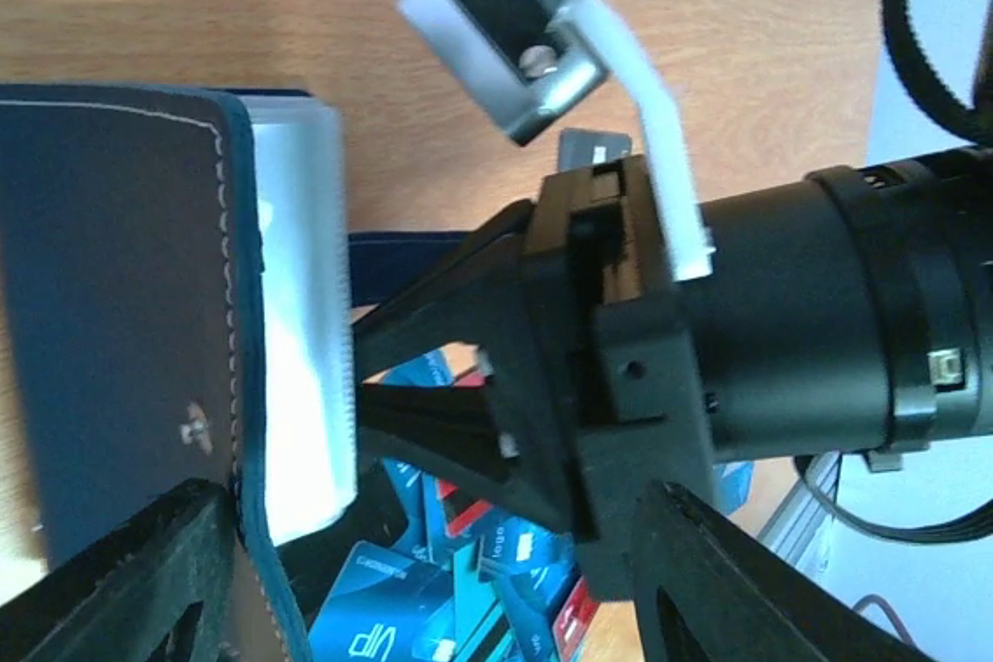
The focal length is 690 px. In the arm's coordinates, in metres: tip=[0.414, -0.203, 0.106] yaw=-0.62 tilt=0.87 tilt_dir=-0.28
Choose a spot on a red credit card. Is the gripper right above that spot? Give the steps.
Red credit card: pixel (575, 617)
Where the gripper would land: (135, 367)
Gap right in the image ≈ 0.192 m
Gap up in the image ≈ -0.169 m
Image right, in the arm's axes = (cos(yaw), sin(yaw)) = (cos(-0.62), sin(-0.62)) = (0.814, -0.581)
Image up, in the arm's axes = (-sin(yaw), cos(yaw)) = (0.581, 0.814)
Move = gap right * image right + gap up * image up = 0.192 * (0.814, -0.581) + (-0.169) * (0.581, 0.814) = (0.058, -0.249) m
Goal = tip + move = (0.414, -0.203) + (0.058, -0.249) = (0.472, -0.452) m
Length of the move = sqrt(0.058^2 + (-0.249)^2) = 0.256 m
Lined up (within 0.02 m)? 0.256 >= 0.02, so no
